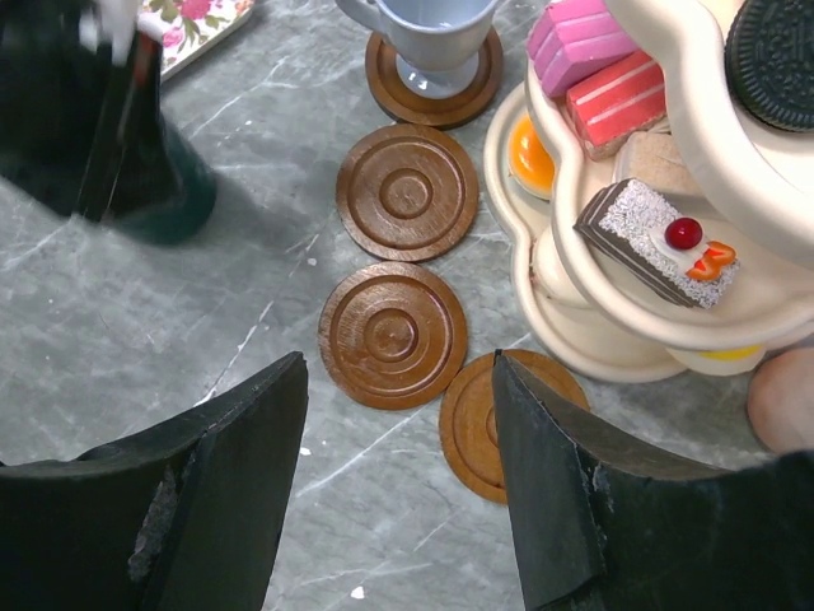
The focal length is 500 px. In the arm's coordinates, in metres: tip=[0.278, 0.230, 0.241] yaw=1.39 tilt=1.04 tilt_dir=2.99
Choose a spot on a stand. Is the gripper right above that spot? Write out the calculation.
Stand: at (561, 329)
Where the gripper would land: (426, 376)
Gap right in the picture ≈ 0.098 m
Gap up in the picture ≈ 0.035 m
Picture right, in the arm's axes = (cos(yaw), sin(yaw)) = (cos(1.39), sin(1.39)) = (0.180, 0.984)
Picture up, in the arm's axes = (-sin(yaw), cos(yaw)) = (-0.984, 0.180)
Move = gap right × picture right + gap up × picture up = 0.098 × (0.180, 0.984) + 0.035 × (-0.984, 0.180) = (-0.017, 0.103) m
Goal = tip + move = (0.278, 0.230) + (-0.017, 0.103) = (0.261, 0.333) m
Length of the move = √((-0.017)² + 0.103²) = 0.104 m
Lined up (within 0.02 m)? 0.104 ≥ 0.02, so no
